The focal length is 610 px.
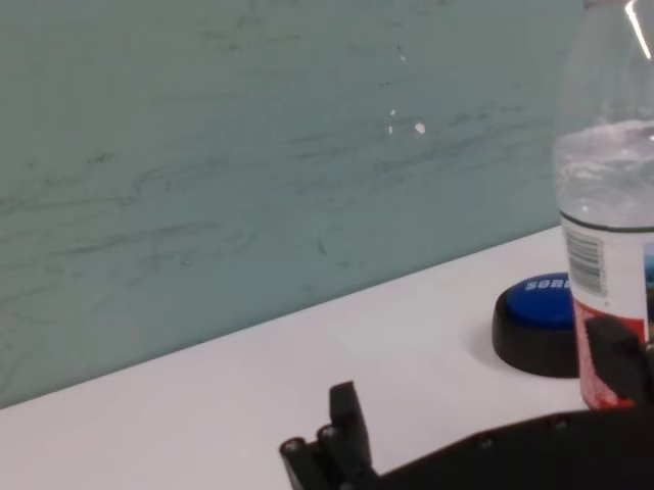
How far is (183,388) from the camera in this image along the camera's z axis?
43.8cm

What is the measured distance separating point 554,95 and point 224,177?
297 millimetres

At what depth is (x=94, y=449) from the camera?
39.0 centimetres

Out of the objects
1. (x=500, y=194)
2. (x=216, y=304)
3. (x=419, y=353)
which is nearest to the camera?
(x=419, y=353)

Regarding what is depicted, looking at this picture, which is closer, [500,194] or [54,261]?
[54,261]

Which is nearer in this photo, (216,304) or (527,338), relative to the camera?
(527,338)

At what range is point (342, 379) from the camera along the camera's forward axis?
0.404 metres

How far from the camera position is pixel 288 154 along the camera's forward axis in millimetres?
485

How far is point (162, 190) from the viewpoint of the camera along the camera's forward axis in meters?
0.463

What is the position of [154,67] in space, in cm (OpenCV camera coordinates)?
(-12.7, -13.3, 43.8)

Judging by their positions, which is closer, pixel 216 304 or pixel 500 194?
pixel 216 304

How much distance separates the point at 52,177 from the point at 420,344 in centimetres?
28.4

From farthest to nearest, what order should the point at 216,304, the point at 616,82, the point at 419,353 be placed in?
1. the point at 216,304
2. the point at 419,353
3. the point at 616,82

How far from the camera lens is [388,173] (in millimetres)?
515

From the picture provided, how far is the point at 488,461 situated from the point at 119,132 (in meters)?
0.391

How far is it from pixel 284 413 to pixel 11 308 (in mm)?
225

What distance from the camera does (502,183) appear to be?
55.1 centimetres

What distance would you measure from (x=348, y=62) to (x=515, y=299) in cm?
22.7

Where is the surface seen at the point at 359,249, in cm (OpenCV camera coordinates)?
(2.1, -0.6, 52.6)

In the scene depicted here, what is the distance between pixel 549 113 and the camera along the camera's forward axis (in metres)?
0.547

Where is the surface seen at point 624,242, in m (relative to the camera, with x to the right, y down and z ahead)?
(0.106, -0.005, 0.225)

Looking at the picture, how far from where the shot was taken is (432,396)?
0.366 metres

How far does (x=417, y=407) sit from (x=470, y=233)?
238 mm
